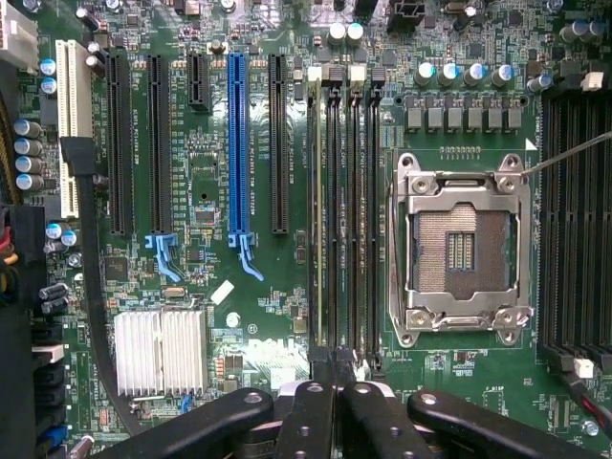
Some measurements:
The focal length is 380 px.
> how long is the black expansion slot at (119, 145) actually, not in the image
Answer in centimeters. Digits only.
9.1
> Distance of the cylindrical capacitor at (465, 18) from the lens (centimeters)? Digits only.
18.8
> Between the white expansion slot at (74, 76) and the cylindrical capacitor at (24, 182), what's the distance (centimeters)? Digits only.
5.9
